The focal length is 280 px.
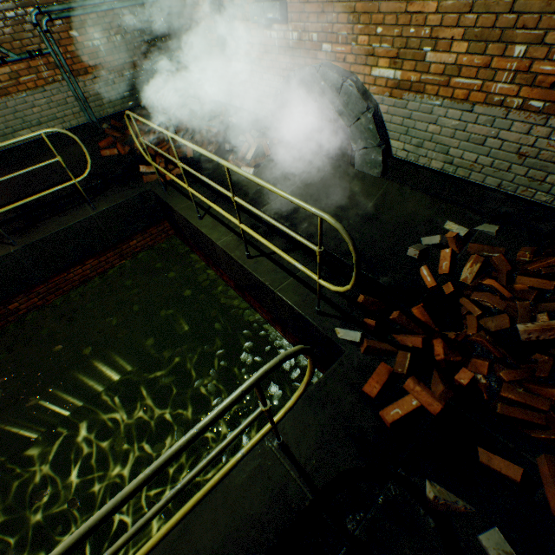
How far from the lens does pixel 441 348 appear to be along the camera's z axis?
2.53 metres

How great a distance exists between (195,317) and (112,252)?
127 inches

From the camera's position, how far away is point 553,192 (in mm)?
2678

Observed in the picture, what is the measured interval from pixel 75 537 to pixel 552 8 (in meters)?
4.19

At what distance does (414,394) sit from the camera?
2.36 metres

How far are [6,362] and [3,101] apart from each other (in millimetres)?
4778

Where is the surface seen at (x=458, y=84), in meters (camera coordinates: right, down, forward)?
(1.81, -1.93, 2.77)

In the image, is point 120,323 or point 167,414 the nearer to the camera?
point 120,323

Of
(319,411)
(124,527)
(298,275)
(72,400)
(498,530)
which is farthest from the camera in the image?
(72,400)

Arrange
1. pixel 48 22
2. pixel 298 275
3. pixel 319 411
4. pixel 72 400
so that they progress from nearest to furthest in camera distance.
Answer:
pixel 319 411, pixel 298 275, pixel 48 22, pixel 72 400

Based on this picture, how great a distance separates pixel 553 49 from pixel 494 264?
179 centimetres

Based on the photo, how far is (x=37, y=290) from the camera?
491 cm

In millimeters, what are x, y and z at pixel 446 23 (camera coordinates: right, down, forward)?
(1575, -2369, 2592)

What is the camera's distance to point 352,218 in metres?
3.75

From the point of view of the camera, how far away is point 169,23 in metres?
5.81

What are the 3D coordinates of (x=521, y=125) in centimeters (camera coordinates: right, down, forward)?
(228, -142, 259)

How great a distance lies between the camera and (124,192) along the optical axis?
17.0 feet

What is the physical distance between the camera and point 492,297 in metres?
2.63

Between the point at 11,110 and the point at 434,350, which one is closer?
the point at 434,350

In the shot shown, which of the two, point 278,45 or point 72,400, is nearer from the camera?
point 278,45

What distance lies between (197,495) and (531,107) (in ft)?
13.1

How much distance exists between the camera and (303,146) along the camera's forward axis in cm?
468

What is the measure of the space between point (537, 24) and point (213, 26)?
481 centimetres
